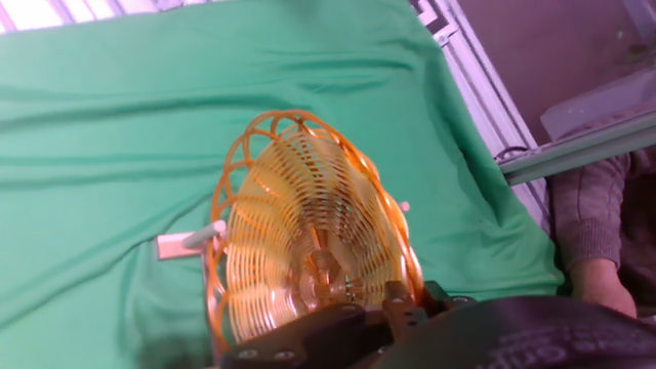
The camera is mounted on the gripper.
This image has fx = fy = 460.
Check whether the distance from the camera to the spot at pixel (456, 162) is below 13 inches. No.
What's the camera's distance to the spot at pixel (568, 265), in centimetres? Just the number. 65.3
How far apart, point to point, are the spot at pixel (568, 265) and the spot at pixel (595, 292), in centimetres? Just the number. 5.1
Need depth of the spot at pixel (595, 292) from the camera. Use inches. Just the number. 24.1
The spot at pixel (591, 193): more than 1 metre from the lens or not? No.
